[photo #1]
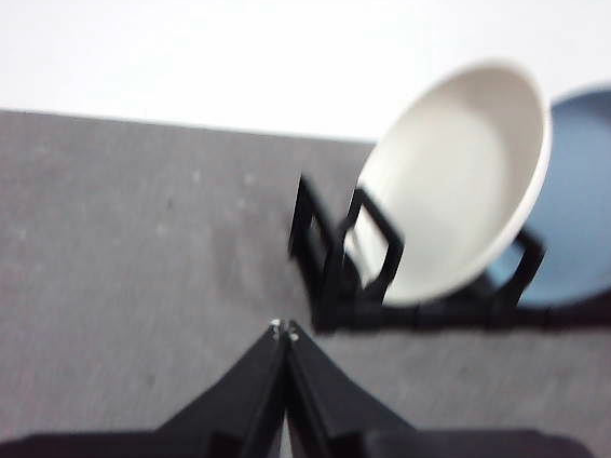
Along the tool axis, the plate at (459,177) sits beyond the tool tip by 285 mm.
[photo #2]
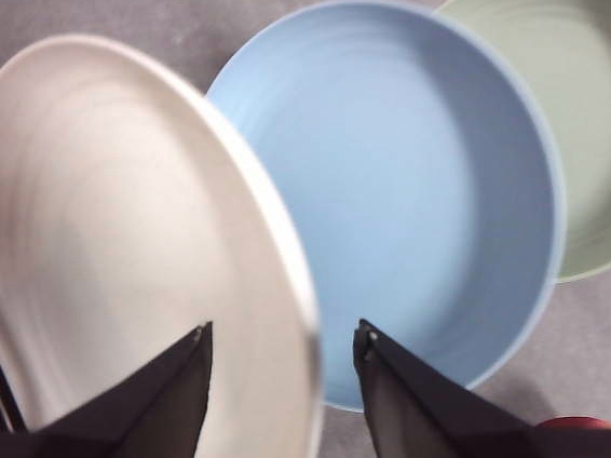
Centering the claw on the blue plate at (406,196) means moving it 61 mm to the right and 5 mm up.
